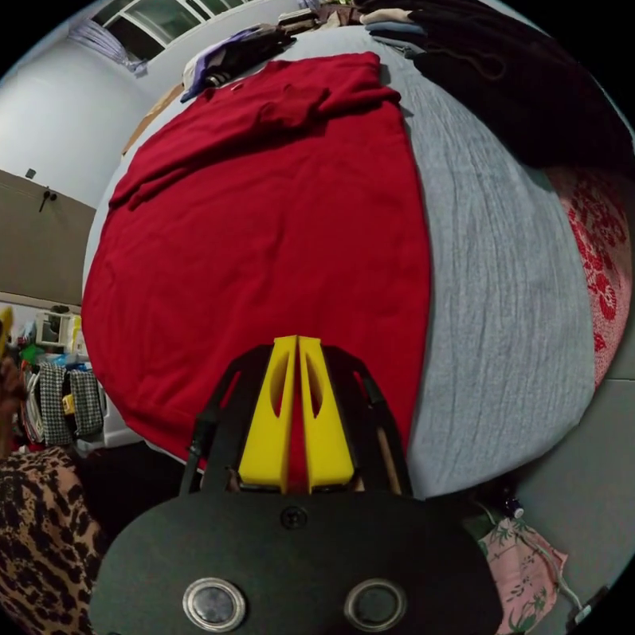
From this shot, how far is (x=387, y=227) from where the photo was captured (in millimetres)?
159

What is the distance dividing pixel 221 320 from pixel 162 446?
0.527ft

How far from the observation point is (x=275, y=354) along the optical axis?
0.333 ft

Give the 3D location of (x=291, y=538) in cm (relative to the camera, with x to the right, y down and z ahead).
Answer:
(-0.5, 4.9, 3.3)

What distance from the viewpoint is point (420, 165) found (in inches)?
6.76

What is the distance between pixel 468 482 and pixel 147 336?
1.126ft

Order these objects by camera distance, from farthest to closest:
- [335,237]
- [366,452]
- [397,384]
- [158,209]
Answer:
[158,209] > [335,237] > [397,384] > [366,452]

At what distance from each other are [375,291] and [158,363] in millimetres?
226

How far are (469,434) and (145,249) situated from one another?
0.410m

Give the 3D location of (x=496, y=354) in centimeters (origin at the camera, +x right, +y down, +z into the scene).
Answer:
(12.9, 2.1, 12.8)

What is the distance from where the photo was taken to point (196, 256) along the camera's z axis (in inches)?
8.26

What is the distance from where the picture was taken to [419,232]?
0.489 feet

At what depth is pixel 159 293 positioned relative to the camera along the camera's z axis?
21.7cm

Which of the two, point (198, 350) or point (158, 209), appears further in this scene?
point (158, 209)

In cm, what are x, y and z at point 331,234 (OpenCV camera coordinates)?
(1.1, -6.6, 17.1)

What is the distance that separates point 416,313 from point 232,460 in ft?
0.438

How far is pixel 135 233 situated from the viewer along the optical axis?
0.269m

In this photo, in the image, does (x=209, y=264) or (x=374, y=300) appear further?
(x=209, y=264)

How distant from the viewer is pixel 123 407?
197 millimetres

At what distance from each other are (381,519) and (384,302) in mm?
129

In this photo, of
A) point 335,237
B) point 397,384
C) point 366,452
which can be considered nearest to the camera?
point 366,452

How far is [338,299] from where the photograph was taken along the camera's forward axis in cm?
15.9

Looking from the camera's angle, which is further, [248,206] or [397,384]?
[248,206]
